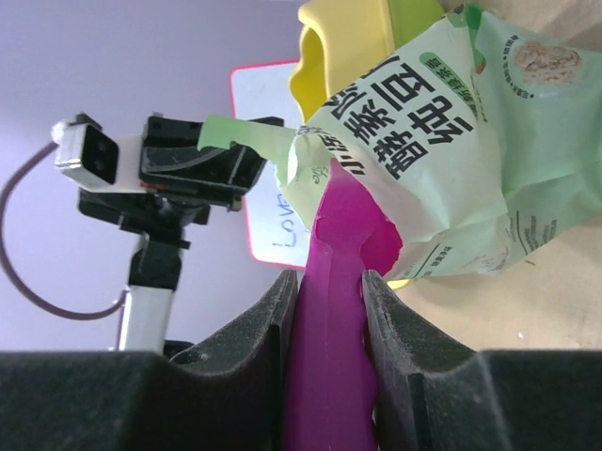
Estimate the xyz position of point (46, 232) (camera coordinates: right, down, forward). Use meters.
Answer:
(-0.550, 0.016, 0.927)

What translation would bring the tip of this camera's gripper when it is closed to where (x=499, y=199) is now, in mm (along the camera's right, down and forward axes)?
(90, -31, 50)

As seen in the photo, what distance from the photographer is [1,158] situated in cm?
90.8

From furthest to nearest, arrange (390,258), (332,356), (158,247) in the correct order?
(158,247), (390,258), (332,356)

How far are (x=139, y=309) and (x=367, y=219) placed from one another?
42.4cm

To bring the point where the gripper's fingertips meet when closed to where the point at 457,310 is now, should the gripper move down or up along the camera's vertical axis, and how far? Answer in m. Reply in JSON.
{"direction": "down", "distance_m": 0.091}

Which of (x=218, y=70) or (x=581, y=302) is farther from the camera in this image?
(x=218, y=70)

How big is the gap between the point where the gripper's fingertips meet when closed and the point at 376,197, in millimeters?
56

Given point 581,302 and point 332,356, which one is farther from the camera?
point 581,302

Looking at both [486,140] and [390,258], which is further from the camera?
[486,140]

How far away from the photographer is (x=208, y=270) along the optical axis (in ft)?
3.202

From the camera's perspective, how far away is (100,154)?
14.07 inches

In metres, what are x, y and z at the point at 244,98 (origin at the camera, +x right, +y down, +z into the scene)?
(-0.114, -0.259, 0.846)

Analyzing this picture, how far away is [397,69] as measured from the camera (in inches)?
8.94

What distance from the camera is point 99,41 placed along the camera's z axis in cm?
92.4

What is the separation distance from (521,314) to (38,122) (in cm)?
99.0

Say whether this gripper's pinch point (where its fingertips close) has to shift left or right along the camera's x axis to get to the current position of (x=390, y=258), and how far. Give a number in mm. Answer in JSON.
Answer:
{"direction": "right", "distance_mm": 29}

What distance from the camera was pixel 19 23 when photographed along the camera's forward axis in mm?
900

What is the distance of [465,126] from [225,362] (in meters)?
0.184

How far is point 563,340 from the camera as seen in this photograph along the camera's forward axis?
322mm

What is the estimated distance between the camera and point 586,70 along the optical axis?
0.718 feet

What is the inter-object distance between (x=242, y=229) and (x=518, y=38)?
80.0cm

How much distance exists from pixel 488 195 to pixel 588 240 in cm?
15.2

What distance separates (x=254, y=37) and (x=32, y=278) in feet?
2.400

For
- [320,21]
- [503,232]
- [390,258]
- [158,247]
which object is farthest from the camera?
[158,247]

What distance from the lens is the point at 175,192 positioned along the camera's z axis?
1.273 ft

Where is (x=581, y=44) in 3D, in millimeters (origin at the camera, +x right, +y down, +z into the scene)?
(201, -130, 276)
